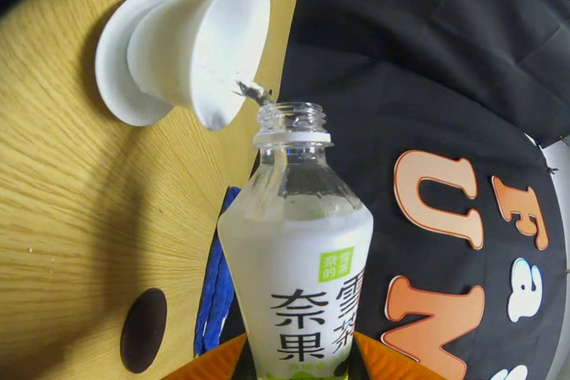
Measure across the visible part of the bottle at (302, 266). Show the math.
Physical size ≈ 5.0 cm
Opposite edges: (225, 255), (361, 275)
Size in the image = sqrt((361 - 225)^2 + (275 - 255)^2) = 137 px
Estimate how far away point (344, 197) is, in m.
0.09
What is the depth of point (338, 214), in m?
0.08
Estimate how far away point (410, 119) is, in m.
0.59
